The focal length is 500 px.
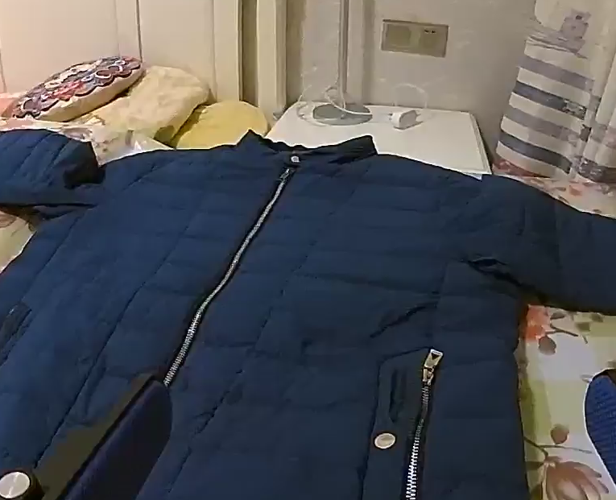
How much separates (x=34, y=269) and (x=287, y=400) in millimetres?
325

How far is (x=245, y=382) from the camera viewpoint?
0.378 meters

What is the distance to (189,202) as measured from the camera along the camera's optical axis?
587mm

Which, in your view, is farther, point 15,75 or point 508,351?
point 15,75

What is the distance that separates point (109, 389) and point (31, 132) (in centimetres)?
46.8

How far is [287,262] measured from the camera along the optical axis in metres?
0.490

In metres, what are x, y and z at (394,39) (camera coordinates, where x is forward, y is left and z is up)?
(1.265, -0.226, 0.584)

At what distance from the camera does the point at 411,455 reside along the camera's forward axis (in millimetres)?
312

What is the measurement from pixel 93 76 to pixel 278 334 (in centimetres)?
105.5

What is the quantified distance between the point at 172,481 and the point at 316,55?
1256 millimetres

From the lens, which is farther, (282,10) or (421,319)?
(282,10)

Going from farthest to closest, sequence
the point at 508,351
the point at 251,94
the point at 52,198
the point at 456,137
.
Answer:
the point at 251,94 → the point at 456,137 → the point at 52,198 → the point at 508,351

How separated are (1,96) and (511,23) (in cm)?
172.5

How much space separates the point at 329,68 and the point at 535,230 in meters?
1.001

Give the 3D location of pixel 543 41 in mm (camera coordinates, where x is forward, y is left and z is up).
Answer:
(900, -493, 452)

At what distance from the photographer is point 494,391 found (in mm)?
346

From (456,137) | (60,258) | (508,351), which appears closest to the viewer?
(508,351)

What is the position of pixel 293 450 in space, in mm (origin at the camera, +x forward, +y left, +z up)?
(326, 13, -140)

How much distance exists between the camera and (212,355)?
0.403 m

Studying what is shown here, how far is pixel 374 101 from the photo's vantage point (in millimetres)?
1377

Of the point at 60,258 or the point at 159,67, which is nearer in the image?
the point at 60,258

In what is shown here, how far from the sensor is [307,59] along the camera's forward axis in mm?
1347

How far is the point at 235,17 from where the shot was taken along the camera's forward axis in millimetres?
1273
